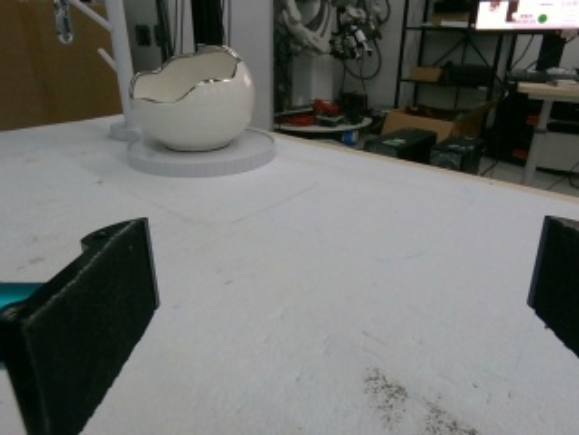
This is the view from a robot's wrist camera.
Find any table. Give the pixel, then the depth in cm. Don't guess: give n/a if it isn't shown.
297,272, 24.1 cm
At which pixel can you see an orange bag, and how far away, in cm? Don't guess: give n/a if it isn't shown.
n/a
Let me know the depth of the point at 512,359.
17.6 cm
